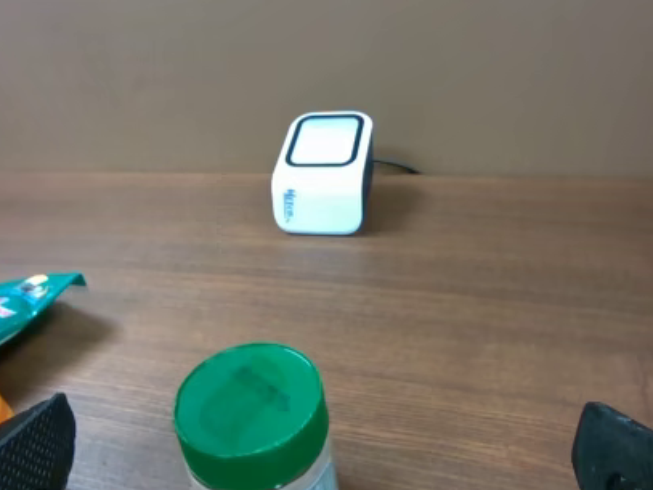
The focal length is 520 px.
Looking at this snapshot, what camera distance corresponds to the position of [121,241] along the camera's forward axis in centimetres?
55.6

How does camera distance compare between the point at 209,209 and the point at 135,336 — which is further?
the point at 209,209

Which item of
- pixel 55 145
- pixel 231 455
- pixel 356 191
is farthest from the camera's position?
pixel 55 145

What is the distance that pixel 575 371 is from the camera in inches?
13.10

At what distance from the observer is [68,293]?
477mm

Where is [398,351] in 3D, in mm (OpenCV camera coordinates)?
(51, 74, 367)

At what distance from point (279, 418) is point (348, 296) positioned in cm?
22.2

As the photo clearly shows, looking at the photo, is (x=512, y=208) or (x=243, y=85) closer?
(x=512, y=208)

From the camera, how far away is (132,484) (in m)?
0.291

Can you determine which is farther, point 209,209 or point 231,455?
point 209,209

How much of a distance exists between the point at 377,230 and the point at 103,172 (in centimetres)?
45.6

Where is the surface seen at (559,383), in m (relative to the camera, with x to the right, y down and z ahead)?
(0.146, 0.086, 0.326)

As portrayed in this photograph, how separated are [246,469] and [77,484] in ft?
0.499

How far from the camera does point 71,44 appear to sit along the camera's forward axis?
2.180 feet

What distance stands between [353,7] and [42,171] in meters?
0.539

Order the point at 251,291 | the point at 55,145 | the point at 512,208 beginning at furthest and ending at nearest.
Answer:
1. the point at 55,145
2. the point at 512,208
3. the point at 251,291

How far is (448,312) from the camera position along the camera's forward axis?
39.8 centimetres

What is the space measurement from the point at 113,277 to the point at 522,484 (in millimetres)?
388

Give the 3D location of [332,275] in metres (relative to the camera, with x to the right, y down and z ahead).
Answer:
(0.006, 0.027, 0.458)

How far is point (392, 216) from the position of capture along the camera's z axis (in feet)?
1.790

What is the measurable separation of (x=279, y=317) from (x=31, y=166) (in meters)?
0.591

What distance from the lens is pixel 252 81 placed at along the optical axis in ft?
2.053

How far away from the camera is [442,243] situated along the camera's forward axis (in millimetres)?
490
